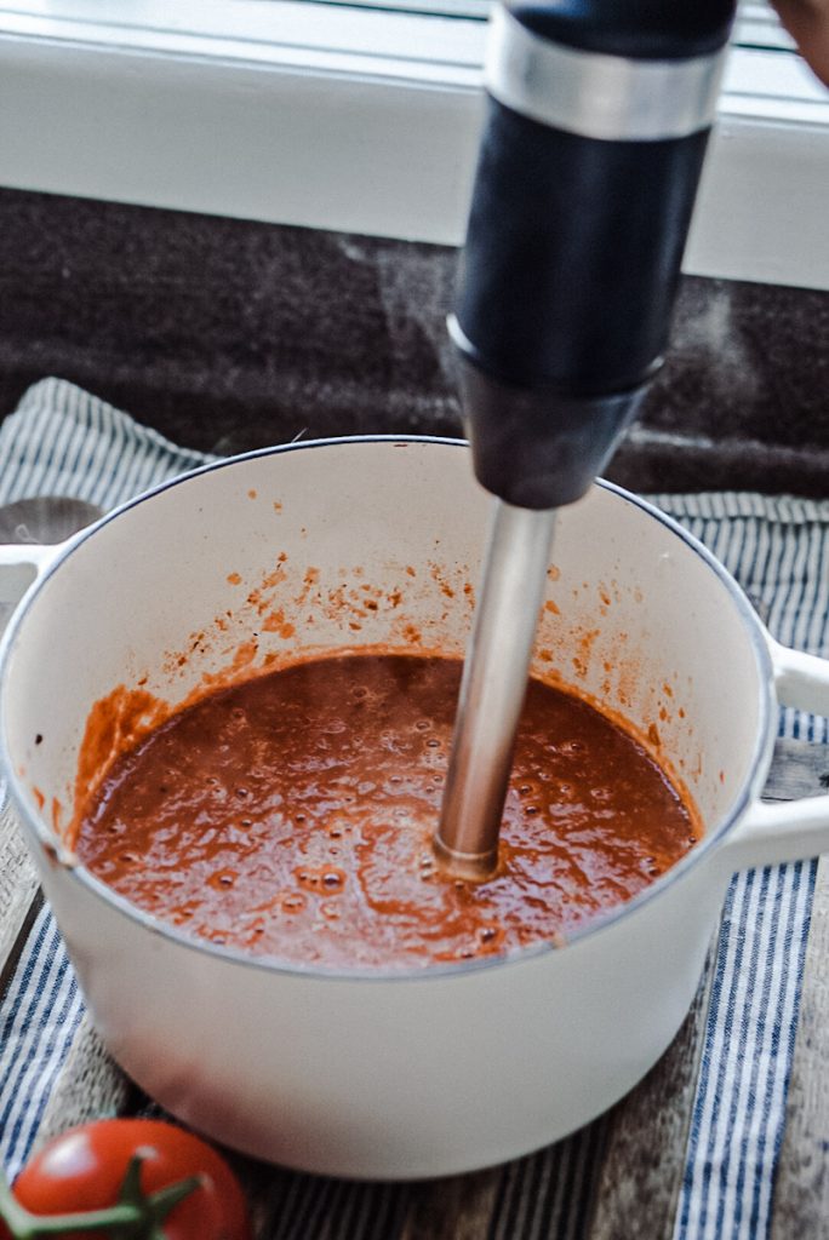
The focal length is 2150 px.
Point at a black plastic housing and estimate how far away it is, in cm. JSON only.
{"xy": [572, 256], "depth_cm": 63.2}
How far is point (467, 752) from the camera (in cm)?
80.3
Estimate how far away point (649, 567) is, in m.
0.935
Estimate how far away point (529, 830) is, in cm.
93.0
